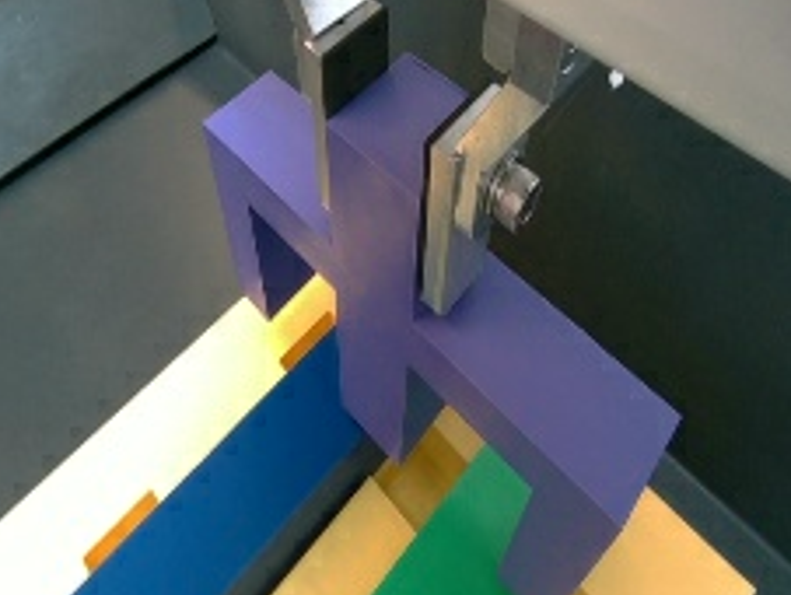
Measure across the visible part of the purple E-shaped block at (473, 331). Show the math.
True span ~ 15.7 cm
Endpoints: (258, 81), (628, 510)
Apparent span = sqrt((628 - 258)**2 + (510 - 81)**2) = 567 px
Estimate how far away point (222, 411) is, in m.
0.249
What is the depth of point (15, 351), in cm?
33.0
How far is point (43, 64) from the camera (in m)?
0.403
